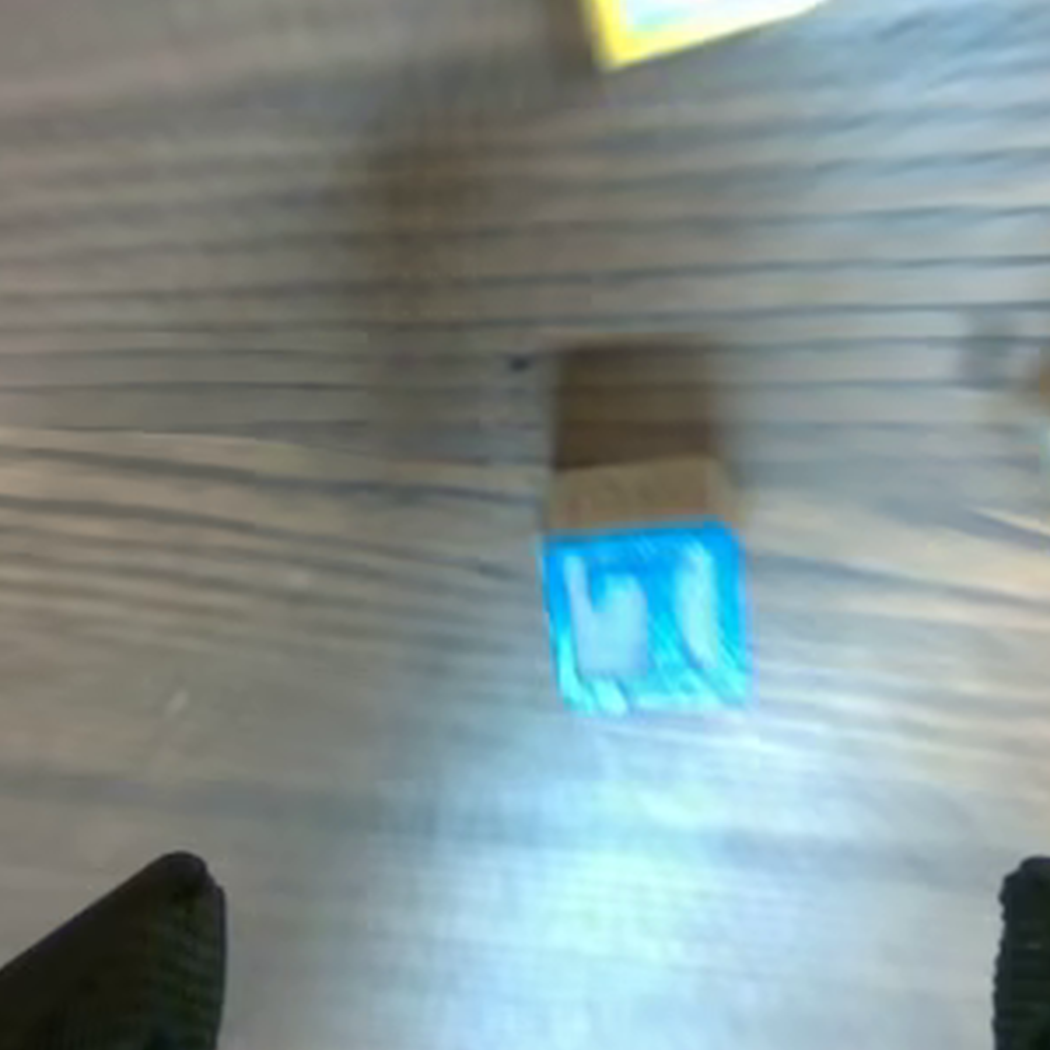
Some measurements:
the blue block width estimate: 3 cm
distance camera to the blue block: 16 cm
